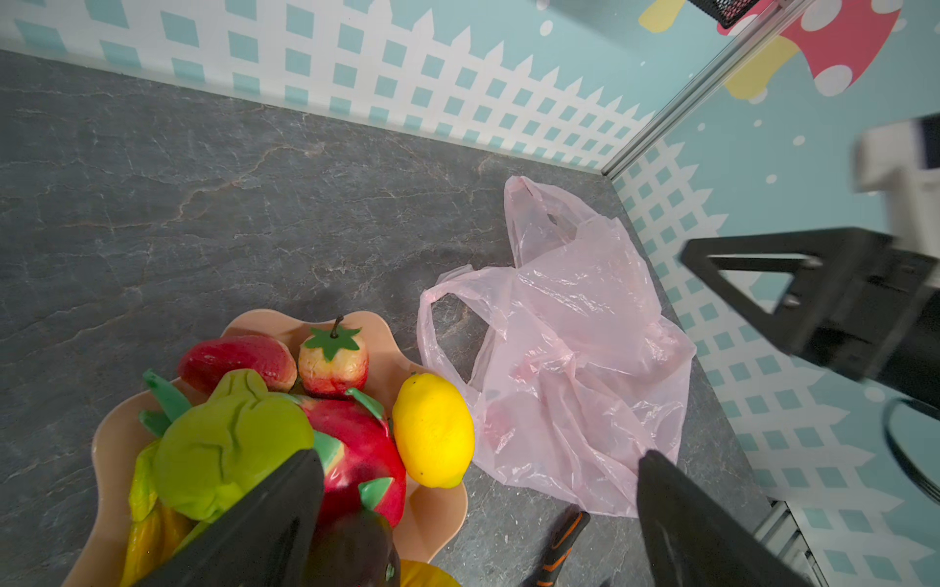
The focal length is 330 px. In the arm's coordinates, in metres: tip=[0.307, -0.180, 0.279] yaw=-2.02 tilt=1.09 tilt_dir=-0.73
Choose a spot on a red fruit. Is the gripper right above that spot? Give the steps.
Red fruit: pixel (252, 351)
Spot straight below the gripper: (361, 490)
Gap right in the picture ≈ -0.086 m
Gap up in the picture ≈ 0.081 m
Picture right, in the arm's axes = (cos(yaw), sin(yaw)) = (cos(-2.02), sin(-2.02)) = (-0.434, -0.901)
Picture up, in the arm's axes = (-sin(yaw), cos(yaw)) = (0.901, -0.434)
Move = gap right × picture right + gap up × picture up = -0.086 × (-0.434, -0.901) + 0.081 × (0.901, -0.434) = (0.110, 0.042) m
New position = tip + move = (0.307, -0.180) + (0.110, 0.042) = (0.417, -0.138) m
Length of the move = √(0.110² + 0.042²) = 0.118 m
Lined up (within 0.02 m)? 0.118 ≥ 0.02, so no
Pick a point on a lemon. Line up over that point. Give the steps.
Lemon: pixel (432, 422)
Spot straight below the gripper: (361, 490)
Gap right in the picture ≈ 0.047 m
Gap up in the picture ≈ 0.043 m
Picture right, in the arm's axes = (cos(yaw), sin(yaw)) = (cos(-2.02), sin(-2.02)) = (-0.434, -0.901)
Picture up, in the arm's axes = (-sin(yaw), cos(yaw)) = (0.901, -0.434)
Move = gap right × picture right + gap up × picture up = 0.047 × (-0.434, -0.901) + 0.043 × (0.901, -0.434) = (0.018, -0.061) m
New position = tip + move = (0.307, -0.180) + (0.018, -0.061) = (0.325, -0.241) m
Length of the move = √(0.018² + (-0.061)²) = 0.064 m
Lined up before moving (within 0.02 m)? 0.064 ≥ 0.02, so no
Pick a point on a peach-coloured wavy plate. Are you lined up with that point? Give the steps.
Peach-coloured wavy plate: pixel (435, 508)
Spot straight below the gripper: (361, 490)
Gap right in the picture ≈ 0.077 m
Gap up in the picture ≈ -0.011 m
Picture right, in the arm's axes = (cos(yaw), sin(yaw)) = (cos(-2.02), sin(-2.02)) = (-0.434, -0.901)
Picture up, in the arm's axes = (-sin(yaw), cos(yaw)) = (0.901, -0.434)
Move = gap right × picture right + gap up × picture up = 0.077 × (-0.434, -0.901) + (-0.011) × (0.901, -0.434) = (-0.043, -0.065) m
New position = tip + move = (0.307, -0.180) + (-0.043, -0.065) = (0.264, -0.245) m
Length of the move = √((-0.043)² + (-0.065)²) = 0.078 m
Lined up (within 0.02 m)? 0.078 ≥ 0.02, so no
